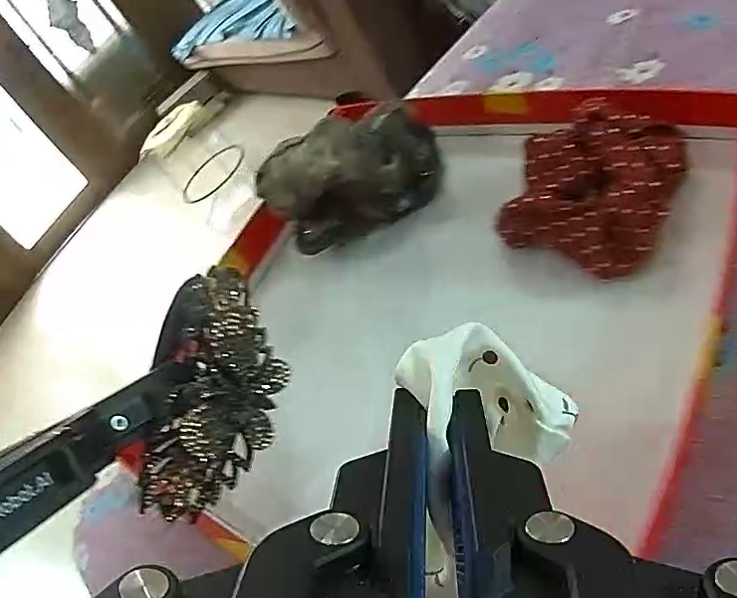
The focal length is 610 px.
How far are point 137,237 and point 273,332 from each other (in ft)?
8.513

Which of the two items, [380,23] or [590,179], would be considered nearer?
[590,179]

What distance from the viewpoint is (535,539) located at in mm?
77

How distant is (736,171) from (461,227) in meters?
0.139

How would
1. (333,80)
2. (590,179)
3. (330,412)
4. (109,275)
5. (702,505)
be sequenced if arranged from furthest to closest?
1. (109,275)
2. (333,80)
3. (330,412)
4. (590,179)
5. (702,505)

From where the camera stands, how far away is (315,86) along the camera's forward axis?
233.2cm

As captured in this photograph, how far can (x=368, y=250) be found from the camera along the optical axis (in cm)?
33.2

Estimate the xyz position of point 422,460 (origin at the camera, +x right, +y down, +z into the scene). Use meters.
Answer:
(0.009, 0.027, 0.099)

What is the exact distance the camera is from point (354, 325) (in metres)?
0.303

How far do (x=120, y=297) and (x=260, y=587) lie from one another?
2.569 metres

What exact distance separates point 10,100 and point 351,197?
10.974 feet

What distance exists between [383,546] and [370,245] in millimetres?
261

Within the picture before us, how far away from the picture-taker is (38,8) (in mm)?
2752

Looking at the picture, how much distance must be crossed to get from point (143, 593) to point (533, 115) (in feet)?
1.011

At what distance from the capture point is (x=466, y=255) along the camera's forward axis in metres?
0.292

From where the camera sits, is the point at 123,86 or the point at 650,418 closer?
the point at 650,418

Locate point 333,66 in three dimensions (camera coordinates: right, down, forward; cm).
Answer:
(-13.8, -83.3, 208.9)

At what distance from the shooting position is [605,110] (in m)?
0.255

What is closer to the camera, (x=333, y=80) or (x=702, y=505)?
(x=702, y=505)

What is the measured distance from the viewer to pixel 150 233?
2634 millimetres

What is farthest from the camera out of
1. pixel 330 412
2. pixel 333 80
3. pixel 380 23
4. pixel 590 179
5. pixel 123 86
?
pixel 123 86

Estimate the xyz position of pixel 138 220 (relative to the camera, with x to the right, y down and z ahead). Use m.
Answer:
(-1.123, -0.363, 2.820)

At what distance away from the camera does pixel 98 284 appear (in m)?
2.653
